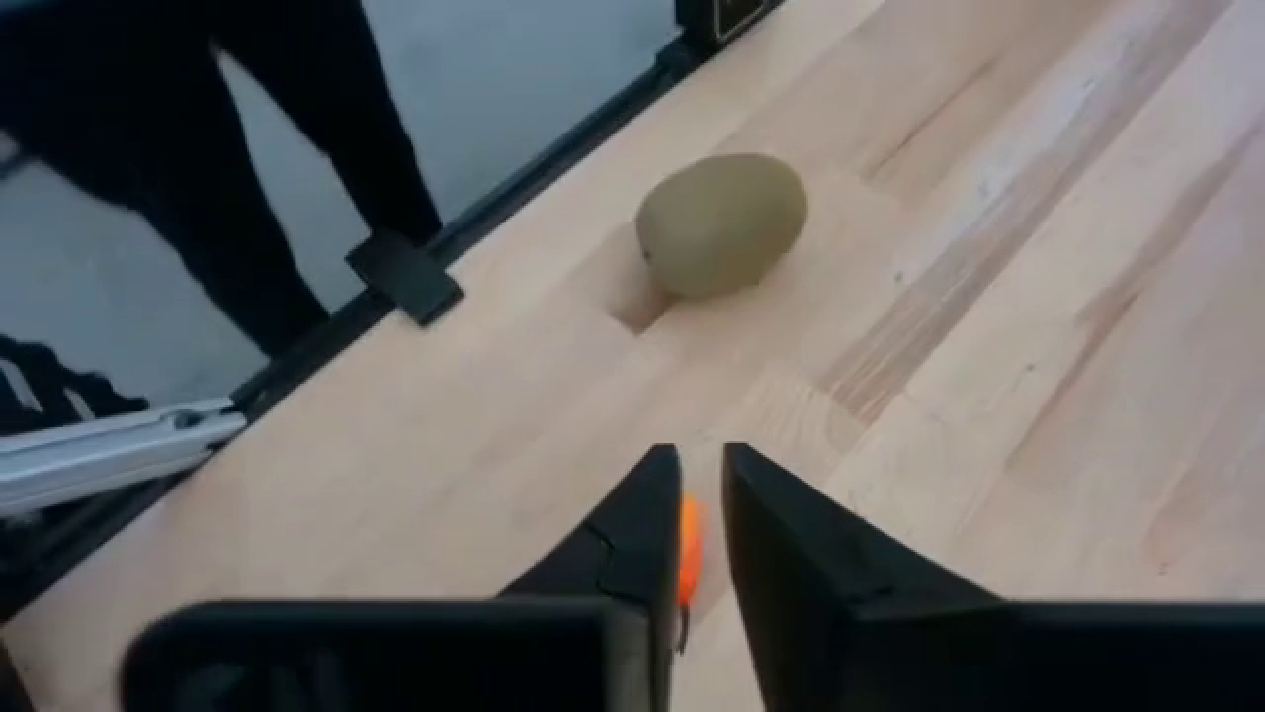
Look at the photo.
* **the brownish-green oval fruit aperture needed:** 7.1 centimeters.
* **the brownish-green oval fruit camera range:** 25.0 centimeters.
